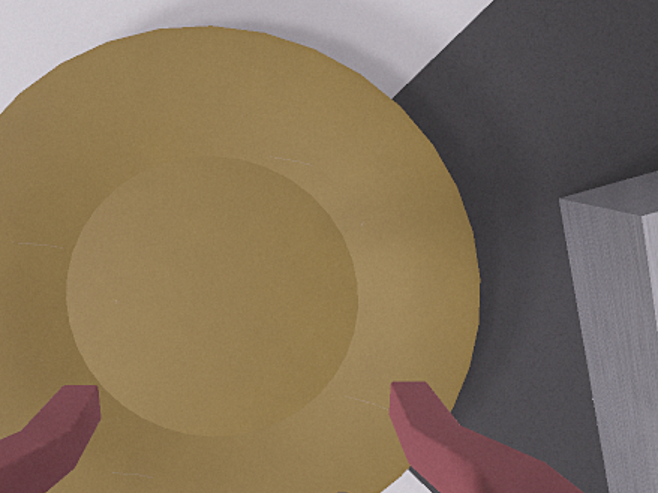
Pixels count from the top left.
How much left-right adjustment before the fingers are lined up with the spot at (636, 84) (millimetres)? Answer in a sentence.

Compared with the fingertips, the spot at (636, 84) sits off to the side by 163 millimetres right.

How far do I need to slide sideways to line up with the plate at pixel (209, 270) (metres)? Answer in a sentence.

Seen from the wrist camera, the plate at pixel (209, 270) is offset from the fingertips by 0.020 metres left.

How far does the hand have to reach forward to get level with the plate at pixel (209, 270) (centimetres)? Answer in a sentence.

The fingertips would draw even with the plate at pixel (209, 270) after a forward move of 11.5 centimetres.

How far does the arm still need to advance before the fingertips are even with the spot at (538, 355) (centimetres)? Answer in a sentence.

The approach-axis offset between the TCP and the spot at (538, 355) is 11.6 centimetres.

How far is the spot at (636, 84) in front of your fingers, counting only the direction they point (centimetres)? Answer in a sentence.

Along the gripper's pointing direction, the spot at (636, 84) lies ahead of the fingertips by 12.2 centimetres.

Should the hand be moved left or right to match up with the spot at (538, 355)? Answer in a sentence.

To bring the tool in line with the spot at (538, 355), nudge it right.

